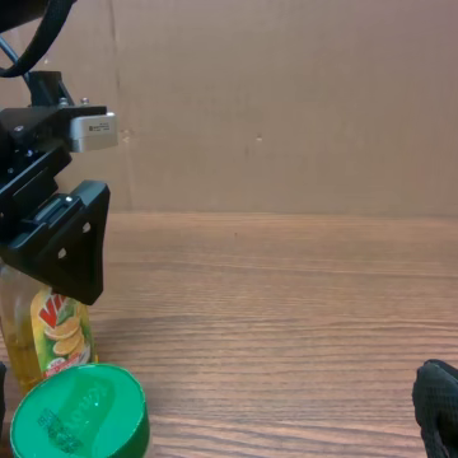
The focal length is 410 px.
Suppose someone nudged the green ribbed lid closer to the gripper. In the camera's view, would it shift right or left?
Right
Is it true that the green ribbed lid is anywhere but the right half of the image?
Yes
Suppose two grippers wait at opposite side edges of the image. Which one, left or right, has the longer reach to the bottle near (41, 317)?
Right
